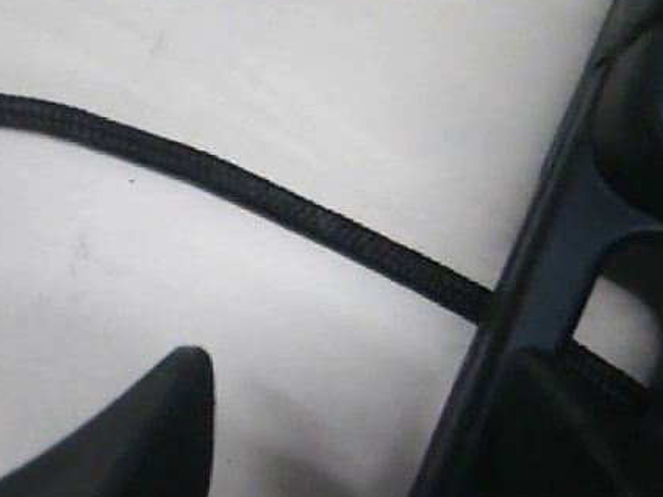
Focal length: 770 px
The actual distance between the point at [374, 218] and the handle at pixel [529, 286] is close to 48 mm.
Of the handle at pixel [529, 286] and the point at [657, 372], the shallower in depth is the handle at pixel [529, 286].
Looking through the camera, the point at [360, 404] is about 165 mm away.
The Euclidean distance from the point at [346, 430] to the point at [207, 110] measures 78 mm.
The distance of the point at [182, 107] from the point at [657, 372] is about 119 mm.
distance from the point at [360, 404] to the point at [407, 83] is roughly 74 mm
